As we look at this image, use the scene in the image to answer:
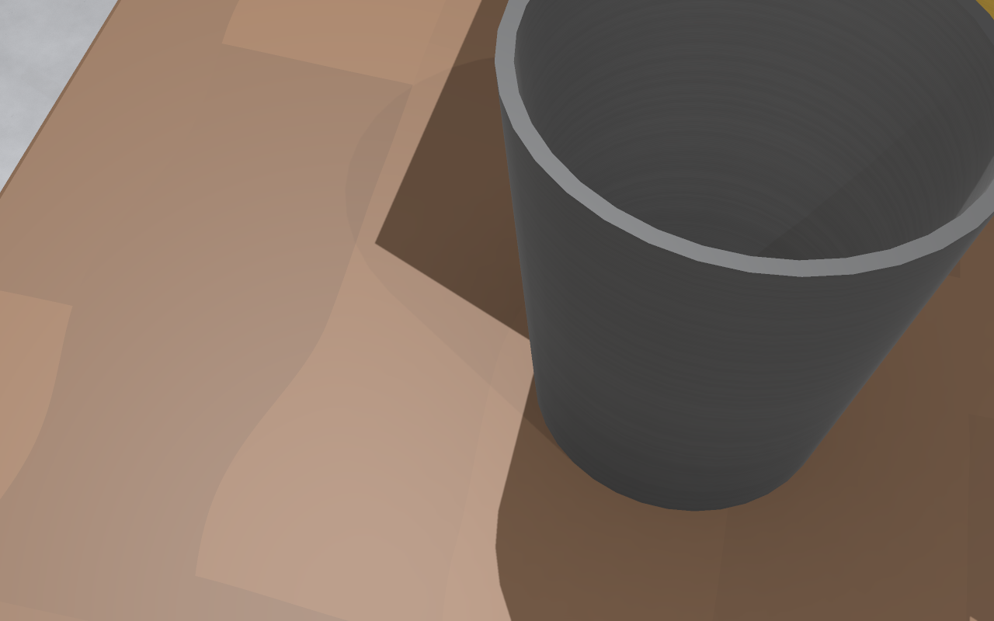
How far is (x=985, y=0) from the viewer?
1.072 ft

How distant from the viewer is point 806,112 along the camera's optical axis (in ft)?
0.902

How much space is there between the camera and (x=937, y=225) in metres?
0.246

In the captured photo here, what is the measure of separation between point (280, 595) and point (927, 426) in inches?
5.18

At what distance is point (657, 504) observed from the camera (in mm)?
278

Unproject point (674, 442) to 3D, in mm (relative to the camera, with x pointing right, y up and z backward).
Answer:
(31, -23, -254)

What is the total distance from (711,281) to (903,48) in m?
0.074

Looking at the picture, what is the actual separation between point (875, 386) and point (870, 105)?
6.4 centimetres

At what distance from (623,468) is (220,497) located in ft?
0.247

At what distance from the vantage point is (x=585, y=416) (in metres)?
0.263

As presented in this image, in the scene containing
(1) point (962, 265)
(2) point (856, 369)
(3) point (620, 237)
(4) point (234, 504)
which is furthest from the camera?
(1) point (962, 265)

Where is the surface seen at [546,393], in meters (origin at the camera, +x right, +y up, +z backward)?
(0.009, -0.016, -0.276)

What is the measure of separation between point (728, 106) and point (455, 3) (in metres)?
0.107

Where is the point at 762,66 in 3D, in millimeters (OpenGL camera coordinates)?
(49, 45, -273)

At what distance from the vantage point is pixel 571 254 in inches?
8.79

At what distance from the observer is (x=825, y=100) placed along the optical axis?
27.1cm

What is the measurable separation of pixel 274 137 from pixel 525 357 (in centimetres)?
8.2

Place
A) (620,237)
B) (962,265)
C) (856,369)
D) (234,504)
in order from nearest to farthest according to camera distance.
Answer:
1. (620,237)
2. (856,369)
3. (234,504)
4. (962,265)

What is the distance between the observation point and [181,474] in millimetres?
278

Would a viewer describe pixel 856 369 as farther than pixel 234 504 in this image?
No

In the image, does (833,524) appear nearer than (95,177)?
Yes

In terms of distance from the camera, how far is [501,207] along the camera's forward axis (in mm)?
324
